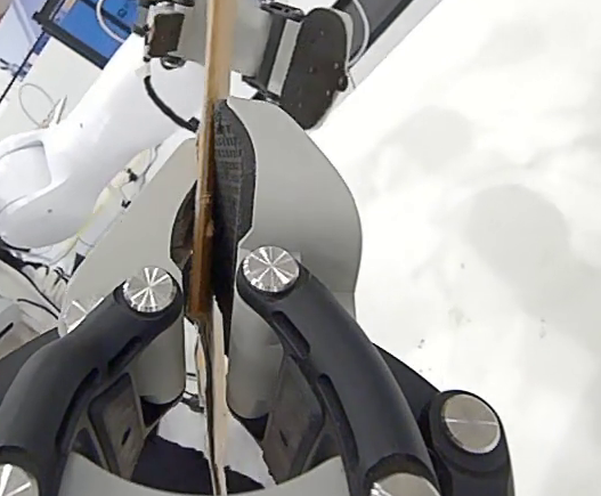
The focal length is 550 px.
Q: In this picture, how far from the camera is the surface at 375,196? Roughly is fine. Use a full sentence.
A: The camera sees the surface at 375,196 at a depth of 574 mm.
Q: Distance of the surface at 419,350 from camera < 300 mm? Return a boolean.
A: False
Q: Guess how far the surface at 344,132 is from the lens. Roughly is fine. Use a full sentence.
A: In this image, the depth of the surface at 344,132 is roughly 681 mm.
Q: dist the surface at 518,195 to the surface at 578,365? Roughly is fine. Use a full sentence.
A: distance from the surface at 518,195 to the surface at 578,365 is roughly 136 mm
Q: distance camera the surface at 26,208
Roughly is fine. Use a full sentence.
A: The photo places the surface at 26,208 at a depth of 506 mm.
